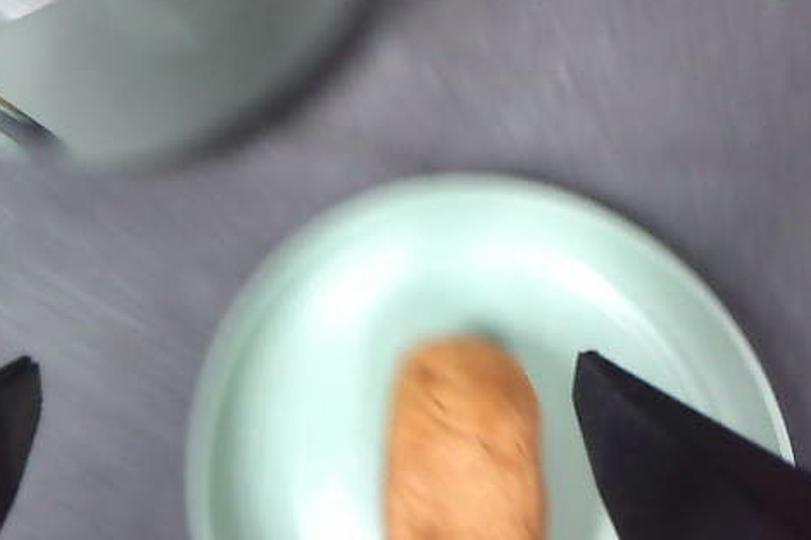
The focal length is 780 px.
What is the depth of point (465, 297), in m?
0.294
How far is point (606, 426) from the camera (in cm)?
11.1
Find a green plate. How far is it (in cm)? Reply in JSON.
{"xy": [521, 263], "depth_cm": 29.0}
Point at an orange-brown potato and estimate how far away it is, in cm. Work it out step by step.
Location: (463, 483)
Edges: (389, 472), (540, 472)
Size in the image = 540 - 389 = 151 px
Actual size ≈ 4.5 cm
Depth = focal length · actual size / size in the image = 780 · 4.5 / 151 = 23.2 cm
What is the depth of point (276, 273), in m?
0.302
